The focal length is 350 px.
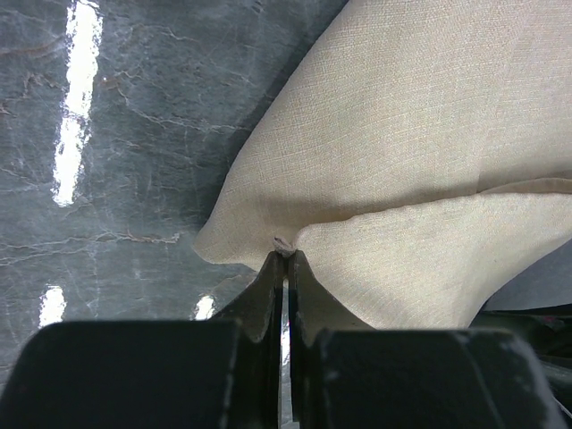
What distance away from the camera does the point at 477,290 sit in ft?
0.85

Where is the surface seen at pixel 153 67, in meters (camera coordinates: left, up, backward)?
(0.051, 0.055, -0.129)

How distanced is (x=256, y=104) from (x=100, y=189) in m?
0.07

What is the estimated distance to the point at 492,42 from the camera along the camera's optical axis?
161 mm

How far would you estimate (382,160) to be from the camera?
6.82 inches

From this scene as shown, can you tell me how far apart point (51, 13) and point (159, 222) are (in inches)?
3.35

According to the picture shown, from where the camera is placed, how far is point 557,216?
227mm

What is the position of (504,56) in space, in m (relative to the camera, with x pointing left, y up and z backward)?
(-0.104, 0.077, -0.169)

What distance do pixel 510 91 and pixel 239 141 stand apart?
14.5cm

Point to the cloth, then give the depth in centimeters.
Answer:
(329,255), 17.1 centimeters

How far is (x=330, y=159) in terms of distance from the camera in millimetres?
160

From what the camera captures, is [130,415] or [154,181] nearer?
[130,415]

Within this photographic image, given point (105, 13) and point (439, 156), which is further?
point (439, 156)

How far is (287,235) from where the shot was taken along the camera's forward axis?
166 mm

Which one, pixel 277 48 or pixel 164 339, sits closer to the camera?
pixel 164 339

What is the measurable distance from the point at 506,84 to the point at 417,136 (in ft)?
0.18

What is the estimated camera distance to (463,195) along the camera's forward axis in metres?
0.21

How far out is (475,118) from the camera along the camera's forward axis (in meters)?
0.18
